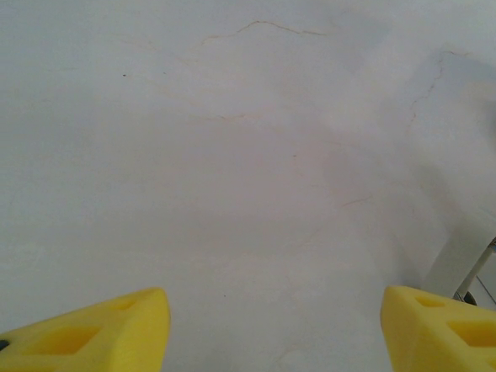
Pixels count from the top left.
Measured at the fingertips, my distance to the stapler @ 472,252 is 0.12 m.
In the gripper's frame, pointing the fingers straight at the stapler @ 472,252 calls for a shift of 0.10 m to the right and 0.03 m down.
